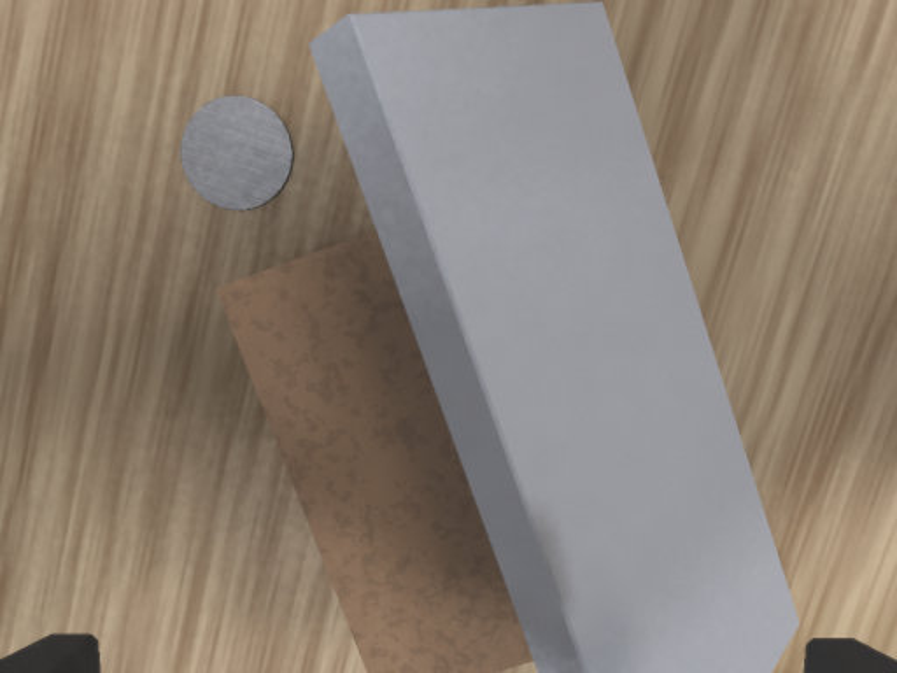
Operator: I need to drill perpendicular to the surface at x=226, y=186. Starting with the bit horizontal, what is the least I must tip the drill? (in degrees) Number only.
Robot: 90
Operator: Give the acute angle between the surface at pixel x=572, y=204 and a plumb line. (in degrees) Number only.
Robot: 41
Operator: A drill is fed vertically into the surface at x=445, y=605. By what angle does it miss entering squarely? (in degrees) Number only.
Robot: 0
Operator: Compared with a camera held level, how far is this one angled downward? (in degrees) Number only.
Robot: 82
